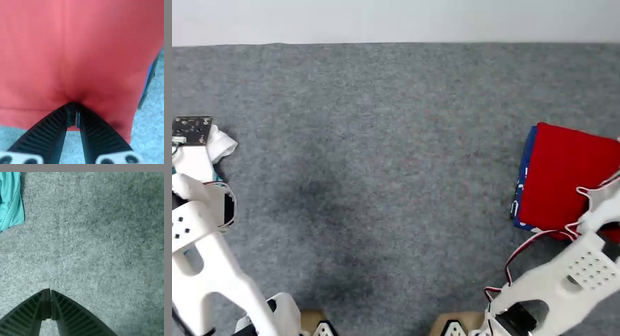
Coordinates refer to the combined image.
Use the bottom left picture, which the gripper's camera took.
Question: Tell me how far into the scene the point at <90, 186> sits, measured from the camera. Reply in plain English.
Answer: The point at <90, 186> is at a depth of 224 mm.

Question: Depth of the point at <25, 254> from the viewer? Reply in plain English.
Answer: Relative to the camera, the point at <25, 254> sits at a depth of 235 mm.

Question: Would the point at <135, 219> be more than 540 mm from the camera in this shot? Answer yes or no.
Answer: No.

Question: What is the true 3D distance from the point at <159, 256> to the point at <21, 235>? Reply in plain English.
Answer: The distance from the point at <159, 256> to the point at <21, 235> is 167 mm.

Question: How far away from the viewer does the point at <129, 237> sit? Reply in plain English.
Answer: The point at <129, 237> sits 233 mm from the camera.

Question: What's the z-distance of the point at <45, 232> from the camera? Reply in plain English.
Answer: Measured from the camera, the point at <45, 232> is 231 mm away.

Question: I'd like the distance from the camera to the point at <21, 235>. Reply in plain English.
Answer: The range from the camera to the point at <21, 235> is 231 mm.

